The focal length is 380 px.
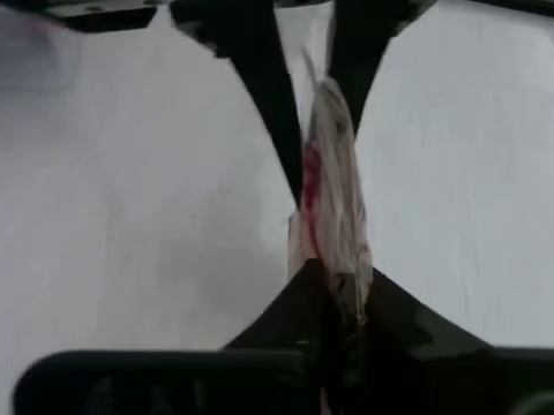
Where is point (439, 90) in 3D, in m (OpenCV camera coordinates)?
(0.157, -0.113, 0.353)

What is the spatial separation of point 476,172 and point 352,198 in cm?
27.9

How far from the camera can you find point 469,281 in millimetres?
277

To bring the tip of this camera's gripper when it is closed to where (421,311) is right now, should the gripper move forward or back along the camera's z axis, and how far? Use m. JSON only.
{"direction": "back", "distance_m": 0.038}

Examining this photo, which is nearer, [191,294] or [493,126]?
[191,294]

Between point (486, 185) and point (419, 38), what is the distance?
172 mm

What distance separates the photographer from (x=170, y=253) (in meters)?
0.256

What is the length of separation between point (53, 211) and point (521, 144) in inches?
15.57

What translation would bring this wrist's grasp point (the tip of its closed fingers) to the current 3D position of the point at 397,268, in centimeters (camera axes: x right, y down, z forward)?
(7.5, 2.6, 16.6)

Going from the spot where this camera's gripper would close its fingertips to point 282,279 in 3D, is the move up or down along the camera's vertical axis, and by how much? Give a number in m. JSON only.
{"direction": "down", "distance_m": 0.031}

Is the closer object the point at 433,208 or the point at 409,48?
the point at 433,208

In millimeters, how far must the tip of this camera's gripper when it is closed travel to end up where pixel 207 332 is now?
156

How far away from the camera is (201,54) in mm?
330

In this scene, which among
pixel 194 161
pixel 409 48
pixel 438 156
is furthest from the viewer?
pixel 409 48

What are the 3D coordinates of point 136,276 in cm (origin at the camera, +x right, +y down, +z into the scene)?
(-9.2, 4.5, 24.7)

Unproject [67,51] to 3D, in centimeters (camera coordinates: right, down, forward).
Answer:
(-16.9, -12.6, 30.6)

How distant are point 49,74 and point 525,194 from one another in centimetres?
40.9

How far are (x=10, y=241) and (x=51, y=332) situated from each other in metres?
0.067

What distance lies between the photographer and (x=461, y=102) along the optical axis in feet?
1.152

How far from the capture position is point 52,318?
230 mm

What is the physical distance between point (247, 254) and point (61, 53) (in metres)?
0.220

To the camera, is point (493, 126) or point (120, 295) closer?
point (120, 295)

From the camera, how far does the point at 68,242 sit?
25.0 centimetres

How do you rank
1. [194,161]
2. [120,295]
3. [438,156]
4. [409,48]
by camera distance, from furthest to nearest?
[409,48] → [438,156] → [194,161] → [120,295]

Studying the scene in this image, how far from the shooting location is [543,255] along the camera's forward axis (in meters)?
0.295

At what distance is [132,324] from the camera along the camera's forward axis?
0.235 m

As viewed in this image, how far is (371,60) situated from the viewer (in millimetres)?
111
